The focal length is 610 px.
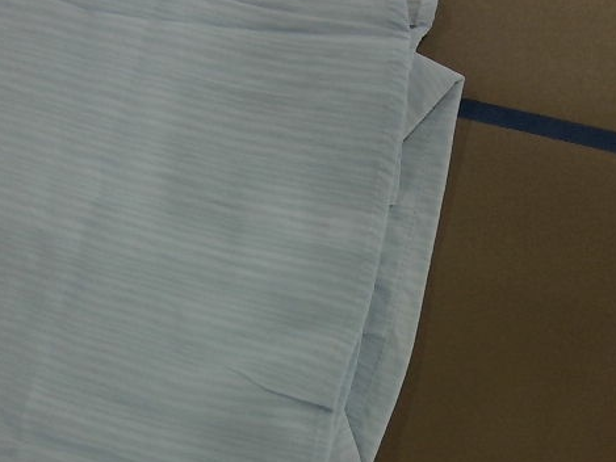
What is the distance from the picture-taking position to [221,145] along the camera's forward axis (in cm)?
31.4

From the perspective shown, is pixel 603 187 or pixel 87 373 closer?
pixel 603 187

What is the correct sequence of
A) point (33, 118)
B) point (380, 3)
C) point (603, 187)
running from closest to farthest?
point (603, 187) → point (380, 3) → point (33, 118)

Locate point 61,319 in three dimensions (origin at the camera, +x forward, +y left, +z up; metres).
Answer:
(0.318, 0.129, -0.046)

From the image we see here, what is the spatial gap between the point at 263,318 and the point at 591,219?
0.17 m

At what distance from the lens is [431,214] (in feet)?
0.98

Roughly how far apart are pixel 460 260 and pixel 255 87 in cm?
13.7

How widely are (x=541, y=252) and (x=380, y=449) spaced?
123mm

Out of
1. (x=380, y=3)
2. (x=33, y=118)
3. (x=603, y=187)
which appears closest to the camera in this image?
(x=603, y=187)

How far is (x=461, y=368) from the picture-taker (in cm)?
29.3

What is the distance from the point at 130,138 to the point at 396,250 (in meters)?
0.15

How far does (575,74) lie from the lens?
0.29 meters

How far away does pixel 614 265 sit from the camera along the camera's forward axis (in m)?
0.29

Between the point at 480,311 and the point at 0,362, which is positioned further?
the point at 0,362

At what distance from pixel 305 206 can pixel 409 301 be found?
0.07 m

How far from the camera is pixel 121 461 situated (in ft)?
1.01

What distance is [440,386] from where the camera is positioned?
0.29 metres

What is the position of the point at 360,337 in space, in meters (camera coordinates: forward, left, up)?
(0.297, -0.026, -0.052)

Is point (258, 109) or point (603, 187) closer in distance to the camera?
point (603, 187)

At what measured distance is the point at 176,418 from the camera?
0.31m

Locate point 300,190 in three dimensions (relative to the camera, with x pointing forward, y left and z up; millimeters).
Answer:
(309, 4, 20)

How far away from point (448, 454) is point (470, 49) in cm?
19.9

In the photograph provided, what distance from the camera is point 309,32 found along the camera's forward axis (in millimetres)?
315
